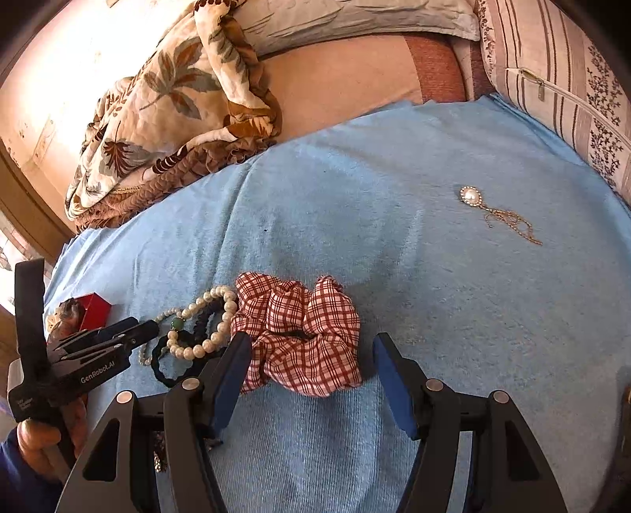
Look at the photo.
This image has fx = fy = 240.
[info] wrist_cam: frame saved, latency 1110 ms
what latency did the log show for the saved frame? the log showed a latency of 1110 ms.
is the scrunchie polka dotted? no, it's checked
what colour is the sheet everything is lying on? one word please blue
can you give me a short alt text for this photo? gripper over hair and jewellery accessories on a bed
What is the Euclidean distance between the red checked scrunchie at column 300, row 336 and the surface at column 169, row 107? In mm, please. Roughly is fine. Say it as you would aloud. Three hundred ninety-four millimetres
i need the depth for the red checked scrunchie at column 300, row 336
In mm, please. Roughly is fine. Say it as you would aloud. One hundred thirty-seven millimetres
